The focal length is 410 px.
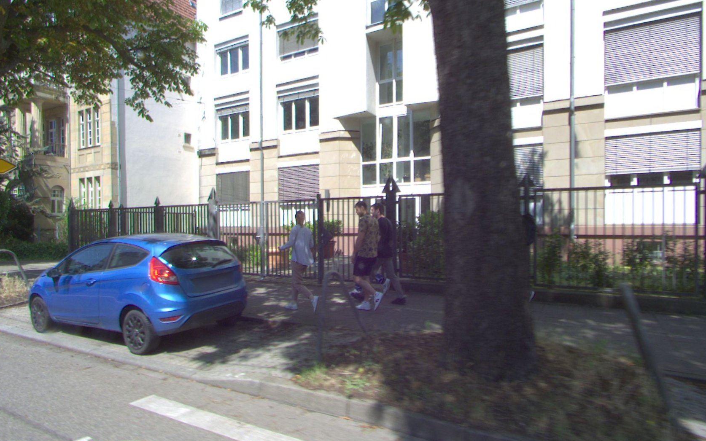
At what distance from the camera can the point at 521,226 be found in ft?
11.7

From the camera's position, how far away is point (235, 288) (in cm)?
593

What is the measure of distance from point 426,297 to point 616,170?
7.76 meters

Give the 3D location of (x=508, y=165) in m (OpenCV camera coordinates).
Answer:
(1.32, -0.45, 3.54)

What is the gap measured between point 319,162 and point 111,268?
38.3 feet

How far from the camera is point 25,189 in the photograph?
2549 centimetres

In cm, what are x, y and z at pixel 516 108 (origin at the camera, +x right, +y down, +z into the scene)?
(145, -95, 370)

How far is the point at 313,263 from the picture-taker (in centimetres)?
696

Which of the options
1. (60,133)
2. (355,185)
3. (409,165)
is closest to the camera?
(355,185)

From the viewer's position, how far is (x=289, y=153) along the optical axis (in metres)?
17.8

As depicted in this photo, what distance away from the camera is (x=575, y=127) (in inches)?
483

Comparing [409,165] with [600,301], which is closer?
[600,301]

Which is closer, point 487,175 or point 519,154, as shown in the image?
point 487,175

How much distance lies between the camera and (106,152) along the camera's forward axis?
2419cm

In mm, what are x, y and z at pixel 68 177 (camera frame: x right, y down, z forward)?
(-17965, -2616, 25935)

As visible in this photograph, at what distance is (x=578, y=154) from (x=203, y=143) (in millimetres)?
15959

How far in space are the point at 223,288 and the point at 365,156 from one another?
1194cm

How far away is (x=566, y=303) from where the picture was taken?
713 cm

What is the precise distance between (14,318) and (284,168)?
11.5 m

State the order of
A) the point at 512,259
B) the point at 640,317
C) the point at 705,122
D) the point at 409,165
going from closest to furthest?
1. the point at 512,259
2. the point at 640,317
3. the point at 705,122
4. the point at 409,165

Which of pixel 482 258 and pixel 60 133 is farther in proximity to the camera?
pixel 60 133

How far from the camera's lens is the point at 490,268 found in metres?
3.53

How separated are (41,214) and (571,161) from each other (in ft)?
91.7
